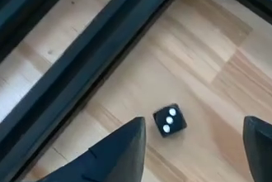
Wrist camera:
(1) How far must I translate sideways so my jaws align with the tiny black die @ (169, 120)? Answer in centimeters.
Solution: 1.1 centimeters left
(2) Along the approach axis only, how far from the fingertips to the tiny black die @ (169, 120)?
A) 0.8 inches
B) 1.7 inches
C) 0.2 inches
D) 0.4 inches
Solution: A
